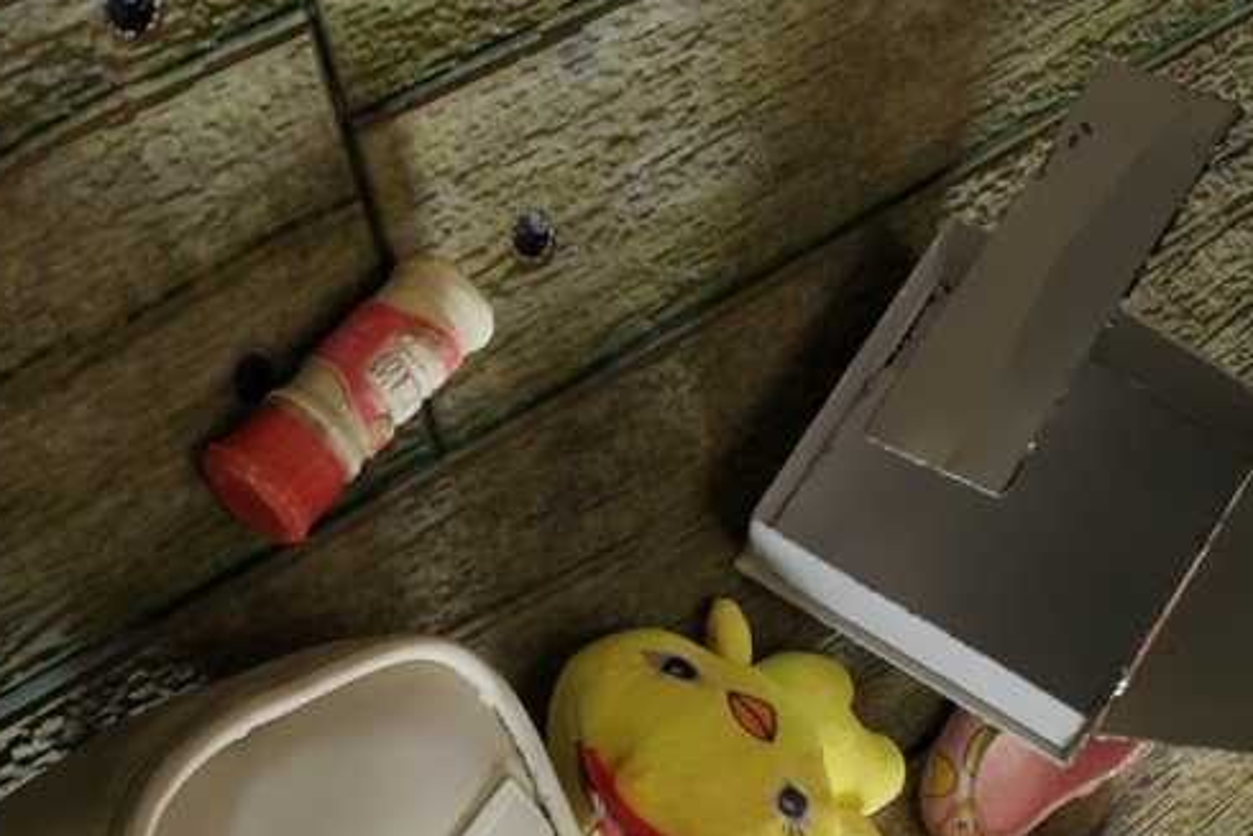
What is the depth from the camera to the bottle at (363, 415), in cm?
78.8
